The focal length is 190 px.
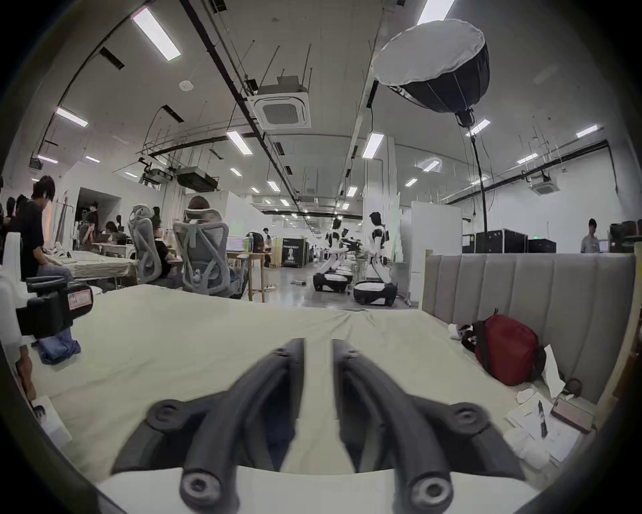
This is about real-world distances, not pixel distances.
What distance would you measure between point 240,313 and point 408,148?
296.71 inches

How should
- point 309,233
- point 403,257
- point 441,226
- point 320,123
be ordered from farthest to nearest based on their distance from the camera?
point 309,233, point 320,123, point 403,257, point 441,226

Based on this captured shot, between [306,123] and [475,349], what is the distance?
394.4 cm

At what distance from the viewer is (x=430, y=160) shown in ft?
19.960

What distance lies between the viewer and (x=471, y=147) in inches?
176.09

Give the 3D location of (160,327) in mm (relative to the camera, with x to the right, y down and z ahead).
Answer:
(-606, 263, 516)

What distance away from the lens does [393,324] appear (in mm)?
820

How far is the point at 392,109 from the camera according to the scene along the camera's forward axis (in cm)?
410.9

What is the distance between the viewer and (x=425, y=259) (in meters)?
1.069

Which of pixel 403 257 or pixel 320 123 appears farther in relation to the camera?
pixel 320 123

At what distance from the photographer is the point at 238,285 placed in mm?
1683

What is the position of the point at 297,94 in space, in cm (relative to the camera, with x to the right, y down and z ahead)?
(-38.1, -258.6, 229.0)

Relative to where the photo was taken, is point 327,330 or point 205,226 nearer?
point 327,330

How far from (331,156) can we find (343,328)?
7.179 metres

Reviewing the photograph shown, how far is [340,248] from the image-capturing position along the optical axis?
3842 mm

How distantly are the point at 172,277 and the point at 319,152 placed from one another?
21.911 feet

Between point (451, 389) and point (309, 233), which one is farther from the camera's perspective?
point (309, 233)

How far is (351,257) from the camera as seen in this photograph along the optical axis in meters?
4.176

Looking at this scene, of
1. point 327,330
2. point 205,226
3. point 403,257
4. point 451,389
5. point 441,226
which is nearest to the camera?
point 451,389

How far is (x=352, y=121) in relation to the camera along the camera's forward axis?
4.801 m

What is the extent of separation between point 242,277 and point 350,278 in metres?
2.741

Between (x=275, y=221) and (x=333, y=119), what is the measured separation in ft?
15.008

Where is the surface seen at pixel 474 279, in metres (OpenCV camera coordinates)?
(0.649, 0.094, 0.632)
